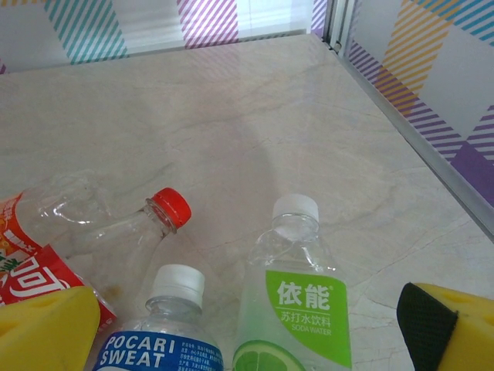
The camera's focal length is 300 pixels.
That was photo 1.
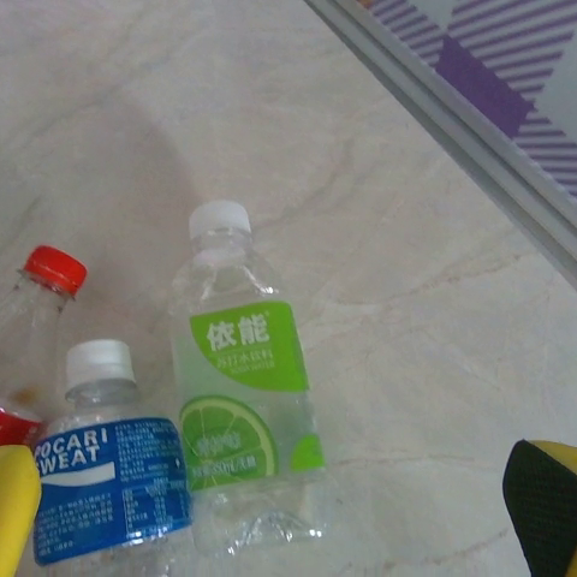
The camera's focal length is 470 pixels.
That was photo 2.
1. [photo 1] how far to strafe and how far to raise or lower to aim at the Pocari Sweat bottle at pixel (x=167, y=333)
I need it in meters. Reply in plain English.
Slide 0.037 metres to the left and 0.052 metres down.
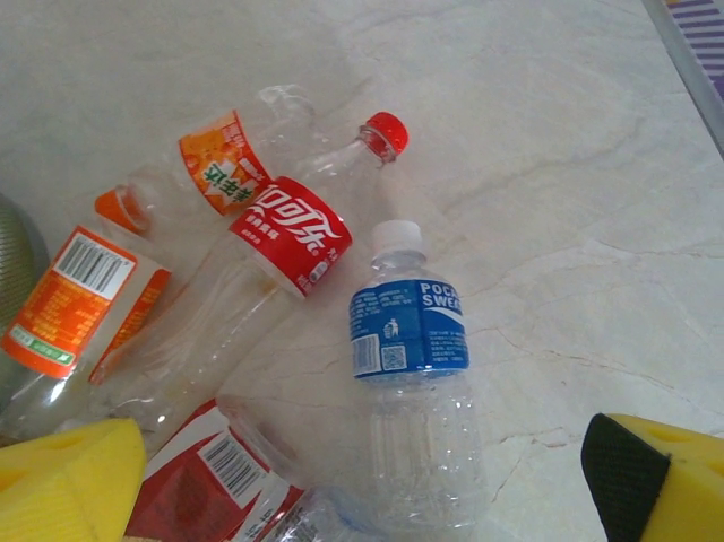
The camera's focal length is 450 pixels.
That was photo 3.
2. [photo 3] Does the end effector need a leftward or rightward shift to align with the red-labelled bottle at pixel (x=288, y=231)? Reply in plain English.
From what I can see, left.
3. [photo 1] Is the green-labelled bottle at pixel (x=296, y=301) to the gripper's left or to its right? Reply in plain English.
The green-labelled bottle at pixel (x=296, y=301)? right.
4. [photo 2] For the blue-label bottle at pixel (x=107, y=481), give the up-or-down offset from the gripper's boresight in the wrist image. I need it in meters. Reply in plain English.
Should be 0.074 metres down.
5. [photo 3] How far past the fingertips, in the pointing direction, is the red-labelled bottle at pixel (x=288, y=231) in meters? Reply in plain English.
0.161 metres more.
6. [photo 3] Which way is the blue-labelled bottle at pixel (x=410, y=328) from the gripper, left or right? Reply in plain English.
Hmm, right.
